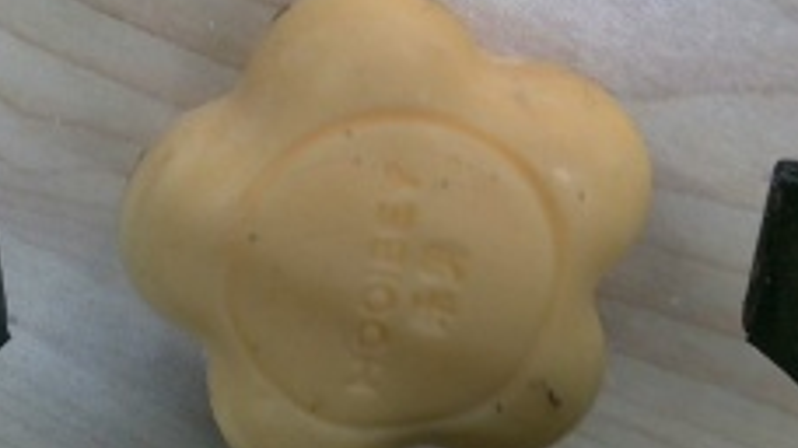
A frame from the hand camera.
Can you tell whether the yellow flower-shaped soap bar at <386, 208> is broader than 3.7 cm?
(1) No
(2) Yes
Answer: 2
